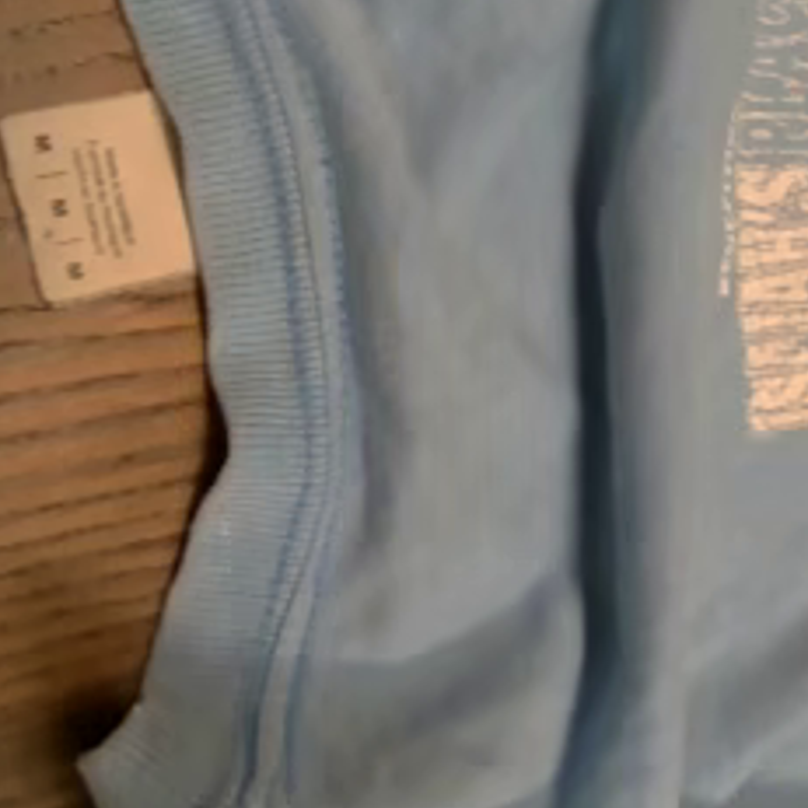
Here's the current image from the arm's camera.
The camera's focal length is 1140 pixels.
A vertical line starts at the photo's centre and slides sideways. To cross the white tag seen at (92, 155) before reaching a side edge, which way should it slide, left or right? Left
If the robot kept only the right half of the image, would the white tag seen at (92, 155) still be visible? No
